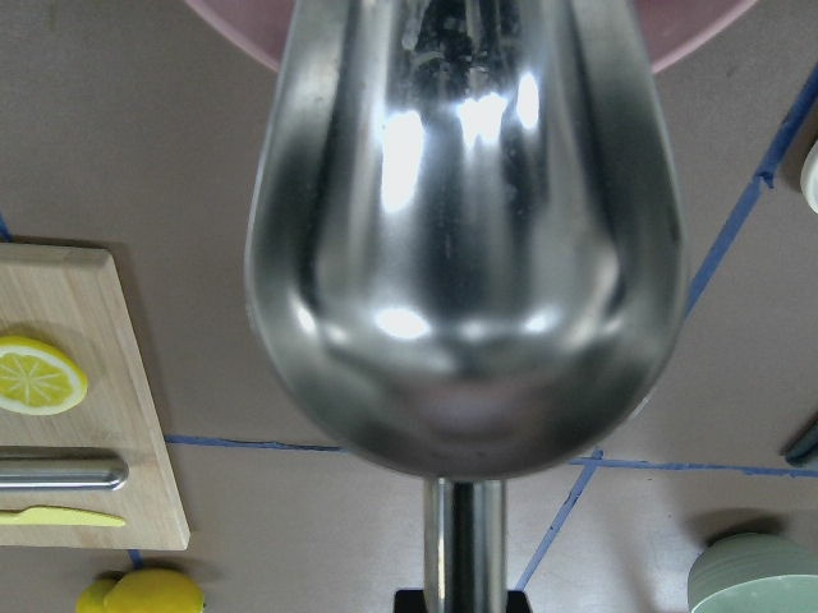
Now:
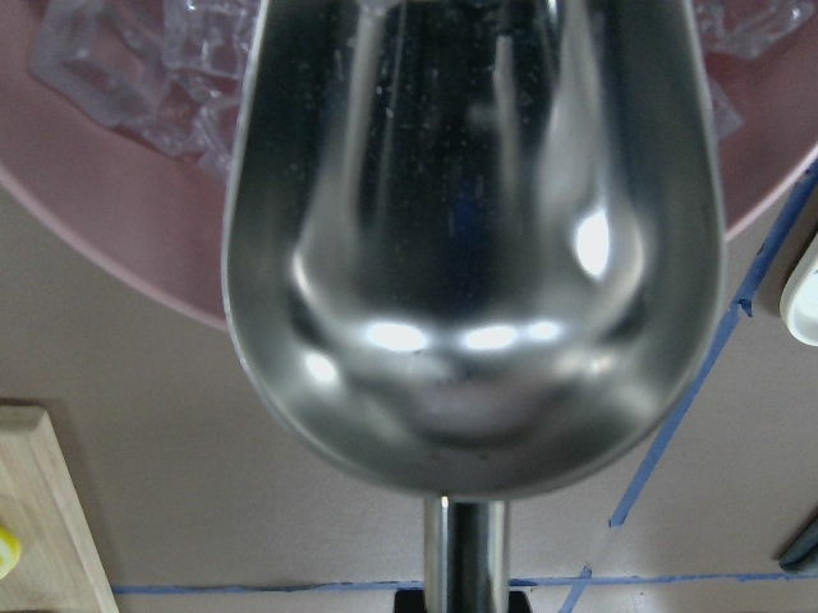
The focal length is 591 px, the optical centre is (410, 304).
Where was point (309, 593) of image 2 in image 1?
[340, 454]
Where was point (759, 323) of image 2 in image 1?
[780, 198]
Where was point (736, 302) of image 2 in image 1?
[758, 174]
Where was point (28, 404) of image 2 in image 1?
[96, 247]
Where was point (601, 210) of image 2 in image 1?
moved
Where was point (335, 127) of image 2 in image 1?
moved
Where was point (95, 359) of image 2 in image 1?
[155, 204]
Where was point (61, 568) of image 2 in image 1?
[122, 408]
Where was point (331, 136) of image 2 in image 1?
moved
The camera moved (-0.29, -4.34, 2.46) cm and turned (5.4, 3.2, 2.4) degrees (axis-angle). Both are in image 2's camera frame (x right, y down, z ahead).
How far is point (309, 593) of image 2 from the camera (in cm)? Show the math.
In image 1: (340, 454)
Lens distortion: small
Corrected for the turn = (340, 454) rotated by (-5.4, -3.2, -2.4) degrees = (311, 520)
Disparity in y = 520 - 593 = -73 px
Pixels from centre = 520 - 304 = 216 px
Depth = (focal length · move down - pixels from centre · move ahead) / disparity = (591 · (-4.34) - 216 · 2.46) / (-73) = (-2564.94 - 531.36) / (-73) = -3096.3 / (-73) = 42.4 cm
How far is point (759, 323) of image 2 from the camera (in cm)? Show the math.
In image 1: (780, 198)
Lens distortion: small
Corrected for the turn = (780, 198) rotated by (-5.4, -3.2, -2.4) degrees = (728, 243)
Disparity in y = 243 - 323 = -80 px
Pixels from centre = 243 - 304 = -61 px
Depth = (focal length · move down - pixels from centre · move ahead) / disparity = (591 · (-4.34) - (-61) · 2.46) / (-80) = (-2564.94 - (-150.06)) / (-80) = -2414.88 / (-80) = 30.2 cm
